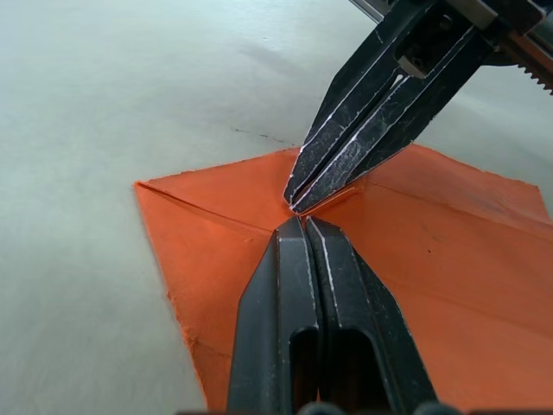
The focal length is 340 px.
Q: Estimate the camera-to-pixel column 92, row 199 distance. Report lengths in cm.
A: 12 centimeters
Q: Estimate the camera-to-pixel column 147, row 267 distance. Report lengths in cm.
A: 10 centimeters
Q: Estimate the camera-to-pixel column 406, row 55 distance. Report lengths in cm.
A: 10 centimeters
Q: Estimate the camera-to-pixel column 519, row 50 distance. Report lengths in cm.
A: 9 centimeters
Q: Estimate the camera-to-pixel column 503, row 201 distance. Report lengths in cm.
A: 15 centimeters
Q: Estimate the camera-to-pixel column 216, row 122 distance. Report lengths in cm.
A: 16 centimeters
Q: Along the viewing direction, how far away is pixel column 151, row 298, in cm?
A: 10 centimeters
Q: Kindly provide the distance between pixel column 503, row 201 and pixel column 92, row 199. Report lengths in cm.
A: 17 centimeters
